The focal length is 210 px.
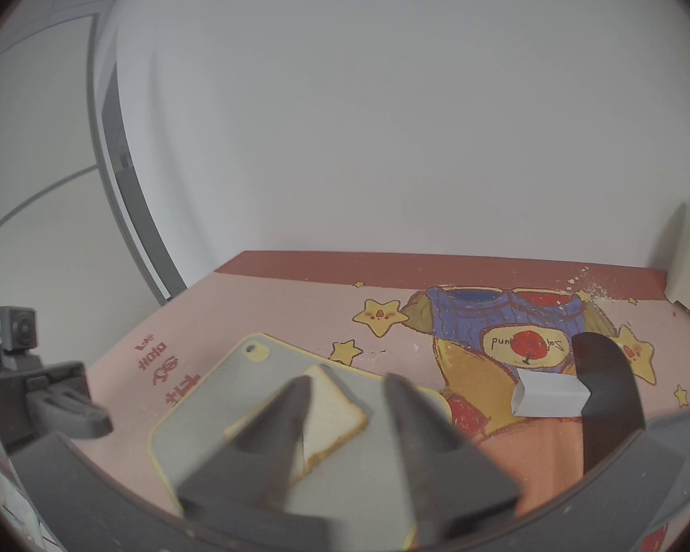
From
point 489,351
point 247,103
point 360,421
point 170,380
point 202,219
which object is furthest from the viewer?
point 202,219

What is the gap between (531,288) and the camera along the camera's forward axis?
212 mm

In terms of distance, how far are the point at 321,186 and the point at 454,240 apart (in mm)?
247

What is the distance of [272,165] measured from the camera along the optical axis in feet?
1.249

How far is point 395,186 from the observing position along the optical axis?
30.6 centimetres

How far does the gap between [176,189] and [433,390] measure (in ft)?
2.987

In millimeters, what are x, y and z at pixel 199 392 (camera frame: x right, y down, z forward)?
(-161, 130, 190)

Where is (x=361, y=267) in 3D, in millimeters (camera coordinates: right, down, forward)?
(25, -13, 326)

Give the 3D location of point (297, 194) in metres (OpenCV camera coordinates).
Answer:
(-0.094, -0.159, 0.396)

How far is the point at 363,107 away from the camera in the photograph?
25.5 cm

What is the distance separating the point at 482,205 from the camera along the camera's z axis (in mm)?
262

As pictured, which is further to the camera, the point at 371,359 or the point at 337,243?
the point at 337,243

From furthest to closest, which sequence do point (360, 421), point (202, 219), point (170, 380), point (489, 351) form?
point (202, 219) > point (170, 380) > point (489, 351) > point (360, 421)

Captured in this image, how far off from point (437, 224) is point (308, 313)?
0.235 metres

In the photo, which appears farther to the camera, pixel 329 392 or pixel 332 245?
pixel 332 245

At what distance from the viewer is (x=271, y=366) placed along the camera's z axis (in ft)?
0.682

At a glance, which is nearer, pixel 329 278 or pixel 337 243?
pixel 329 278

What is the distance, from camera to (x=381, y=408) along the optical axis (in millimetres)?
154

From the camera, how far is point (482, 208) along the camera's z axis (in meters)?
0.264

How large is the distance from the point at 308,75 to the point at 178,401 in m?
0.483

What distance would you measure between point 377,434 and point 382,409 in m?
0.020

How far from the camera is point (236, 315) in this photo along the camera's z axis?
0.958 feet

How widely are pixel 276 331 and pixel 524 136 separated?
0.401m
